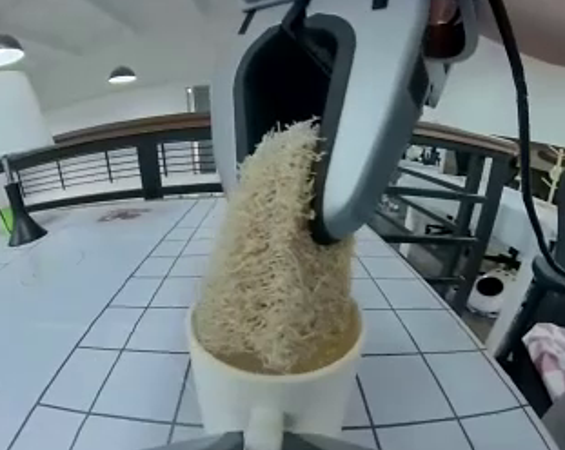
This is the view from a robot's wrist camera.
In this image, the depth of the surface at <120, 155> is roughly 5.45 meters.
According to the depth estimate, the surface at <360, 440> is 0.14 meters from the camera.
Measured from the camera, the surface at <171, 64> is 5.15 meters away.
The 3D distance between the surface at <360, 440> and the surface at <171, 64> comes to 6.44 meters.
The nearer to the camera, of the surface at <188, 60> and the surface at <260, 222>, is the surface at <260, 222>.
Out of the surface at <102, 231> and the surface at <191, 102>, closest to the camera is the surface at <102, 231>.
